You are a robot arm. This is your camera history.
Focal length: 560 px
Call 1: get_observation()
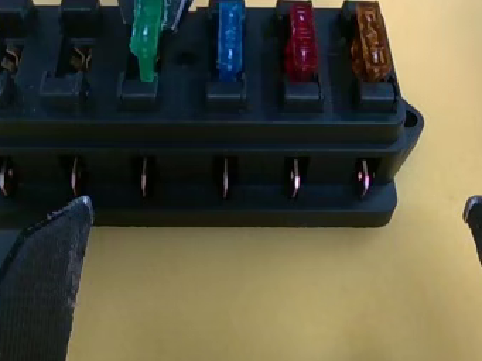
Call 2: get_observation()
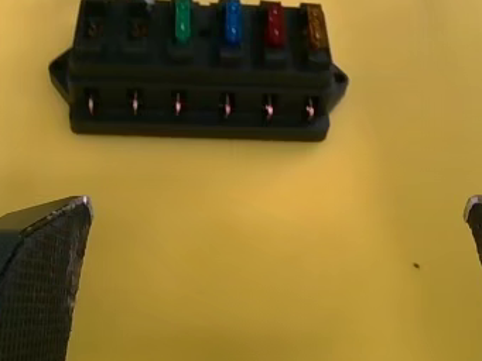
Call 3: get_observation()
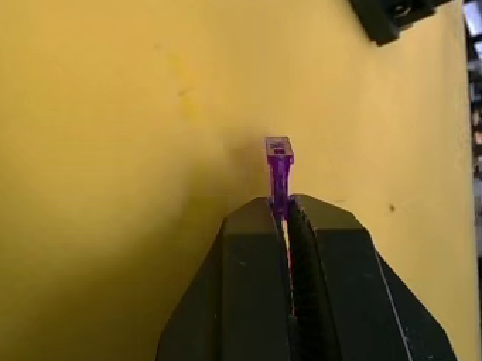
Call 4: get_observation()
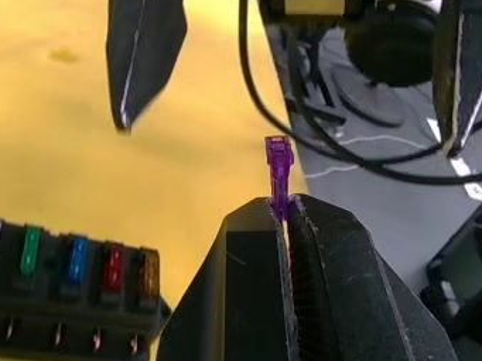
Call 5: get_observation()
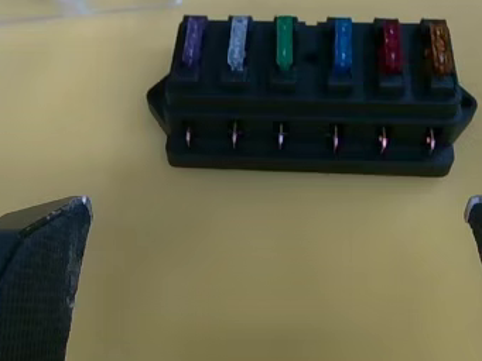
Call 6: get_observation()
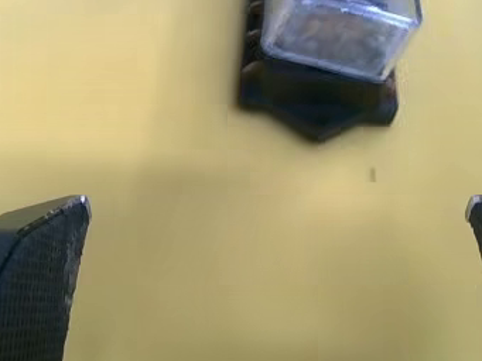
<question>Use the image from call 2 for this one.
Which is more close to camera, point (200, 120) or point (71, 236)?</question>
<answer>point (71, 236)</answer>
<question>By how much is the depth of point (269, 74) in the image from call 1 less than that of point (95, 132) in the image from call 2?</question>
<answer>7.2 cm</answer>
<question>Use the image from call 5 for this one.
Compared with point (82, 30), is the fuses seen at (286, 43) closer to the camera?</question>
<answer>yep</answer>
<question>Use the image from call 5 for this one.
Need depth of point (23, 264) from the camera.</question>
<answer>roughly 7.2 cm</answer>
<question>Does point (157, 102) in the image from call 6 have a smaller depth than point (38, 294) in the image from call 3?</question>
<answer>nope</answer>
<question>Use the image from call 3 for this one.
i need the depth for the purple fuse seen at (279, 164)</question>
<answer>roughly 9.8 cm</answer>
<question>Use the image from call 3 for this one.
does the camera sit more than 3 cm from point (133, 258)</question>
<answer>yep</answer>
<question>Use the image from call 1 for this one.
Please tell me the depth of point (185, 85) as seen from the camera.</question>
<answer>roughly 11.5 cm</answer>
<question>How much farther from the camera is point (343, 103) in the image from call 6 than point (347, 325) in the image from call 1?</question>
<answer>5.8 cm</answer>
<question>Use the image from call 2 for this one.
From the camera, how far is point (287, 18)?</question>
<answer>roughly 19.8 cm</answer>
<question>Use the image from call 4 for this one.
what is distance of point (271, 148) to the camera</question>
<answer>roughly 10.2 cm</answer>
